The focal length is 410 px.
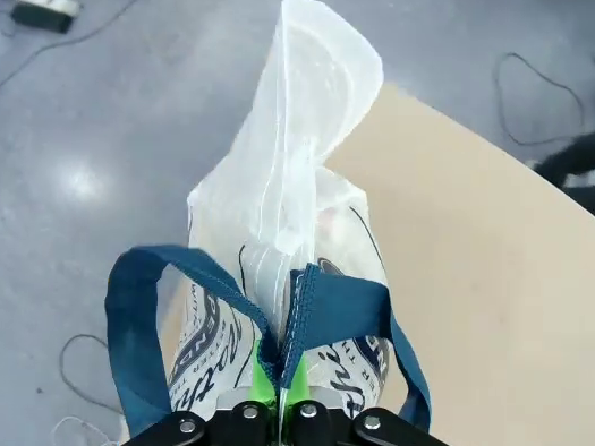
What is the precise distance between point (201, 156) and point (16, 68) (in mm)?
814

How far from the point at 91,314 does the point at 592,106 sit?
2107 millimetres

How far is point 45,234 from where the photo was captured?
1201mm

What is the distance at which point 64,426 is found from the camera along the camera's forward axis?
1.20 metres

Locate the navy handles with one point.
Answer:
(317,301)

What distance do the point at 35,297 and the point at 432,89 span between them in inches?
60.40

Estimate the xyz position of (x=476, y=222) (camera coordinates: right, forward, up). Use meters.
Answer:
(0.214, 0.462, 0.003)

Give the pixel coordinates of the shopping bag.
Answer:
[300, 163]

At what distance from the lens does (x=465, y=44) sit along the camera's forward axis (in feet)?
4.38

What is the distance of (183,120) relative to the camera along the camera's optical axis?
4.064 ft

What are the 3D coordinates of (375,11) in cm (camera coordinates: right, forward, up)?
(27.4, 130.0, 74.2)

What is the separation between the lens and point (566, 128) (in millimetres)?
1383

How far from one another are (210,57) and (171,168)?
38.3 cm

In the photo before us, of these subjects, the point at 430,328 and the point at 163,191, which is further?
the point at 163,191

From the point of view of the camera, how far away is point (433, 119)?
0.46 metres

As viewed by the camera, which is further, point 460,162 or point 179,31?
point 179,31

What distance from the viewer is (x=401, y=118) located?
454mm

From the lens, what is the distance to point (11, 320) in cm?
118.8

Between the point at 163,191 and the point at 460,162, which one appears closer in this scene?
the point at 460,162
